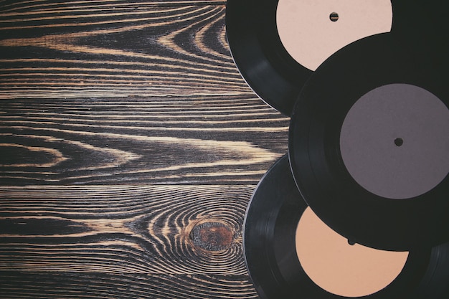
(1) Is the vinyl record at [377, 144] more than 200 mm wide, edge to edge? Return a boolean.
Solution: false
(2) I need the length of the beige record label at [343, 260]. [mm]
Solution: 87 mm
